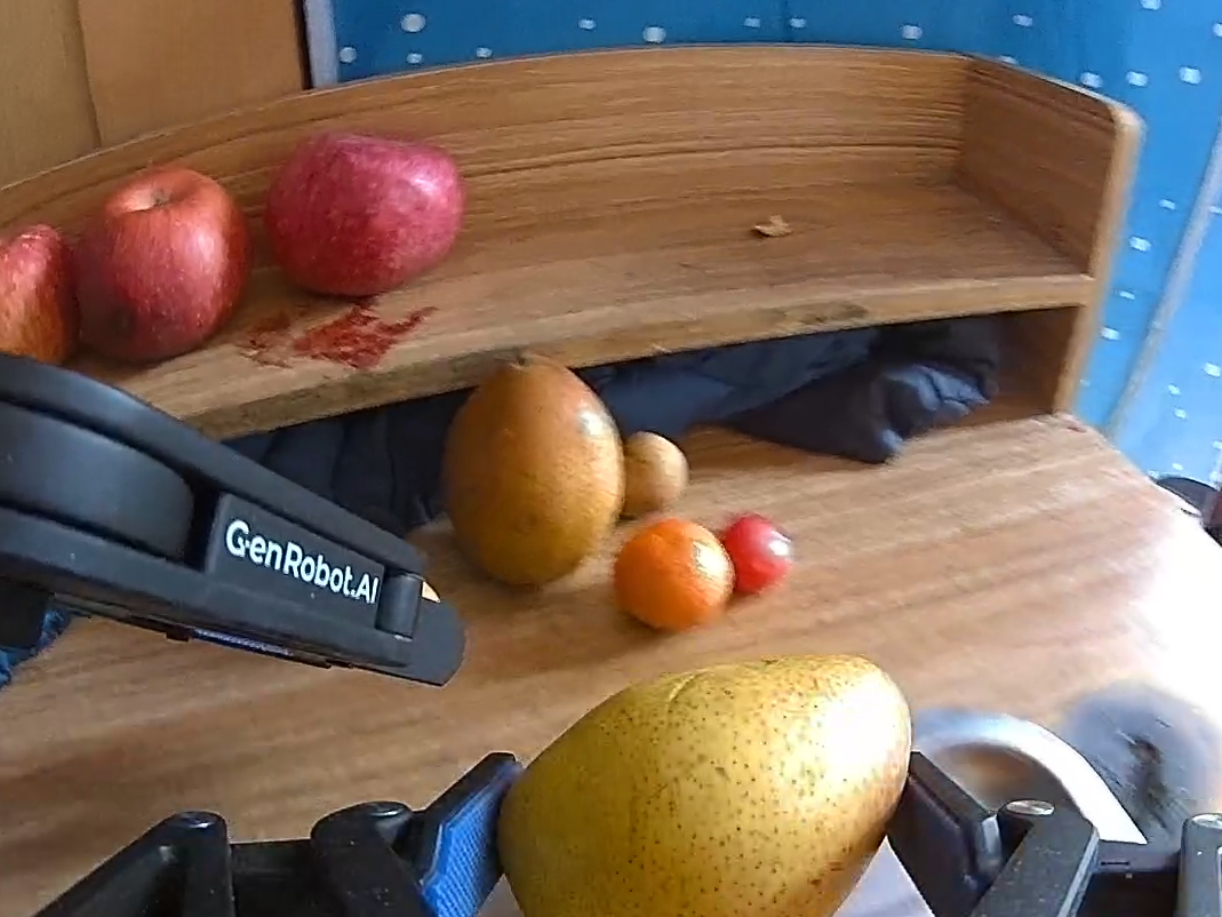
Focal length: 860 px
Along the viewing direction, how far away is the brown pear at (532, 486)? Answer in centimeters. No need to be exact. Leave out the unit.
24
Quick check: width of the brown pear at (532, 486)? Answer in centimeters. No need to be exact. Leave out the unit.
6
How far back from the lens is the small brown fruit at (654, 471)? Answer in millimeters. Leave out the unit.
282
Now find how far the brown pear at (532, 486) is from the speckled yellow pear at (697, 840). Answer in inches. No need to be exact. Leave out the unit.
6
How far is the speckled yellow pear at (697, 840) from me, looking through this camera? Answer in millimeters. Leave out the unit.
103
